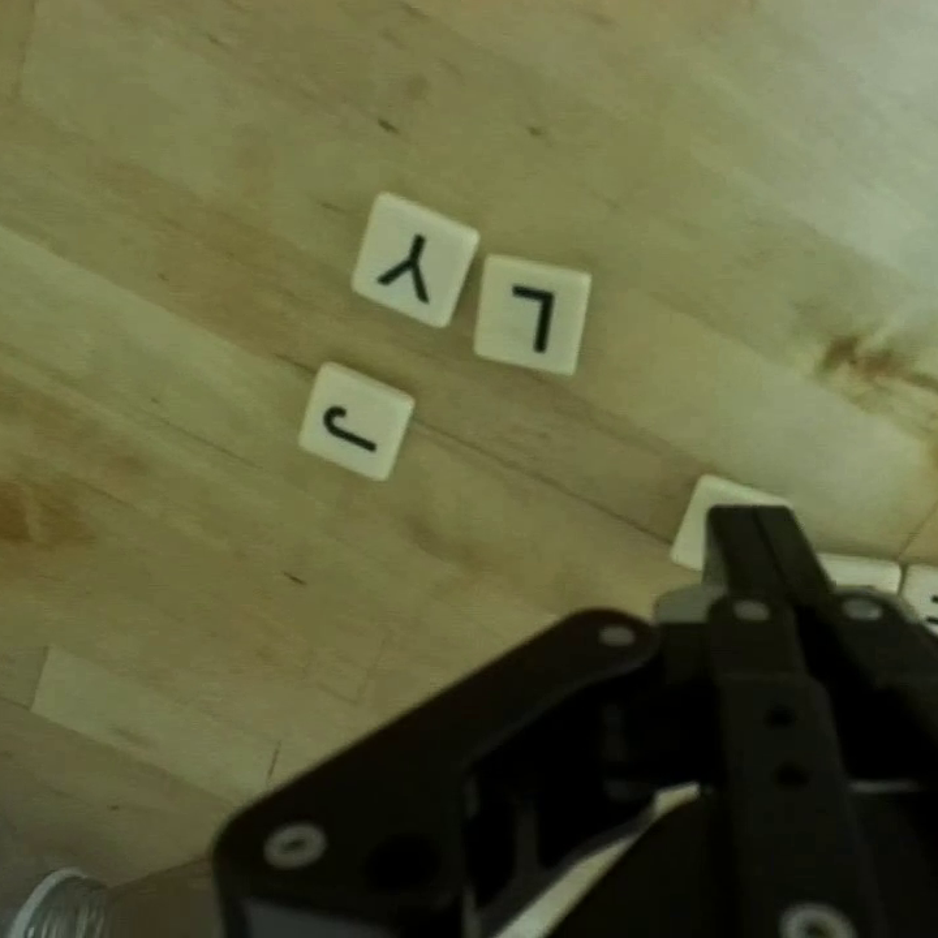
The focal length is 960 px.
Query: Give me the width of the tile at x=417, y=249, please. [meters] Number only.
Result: 0.019
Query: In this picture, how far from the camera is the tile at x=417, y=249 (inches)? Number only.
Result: 6.6
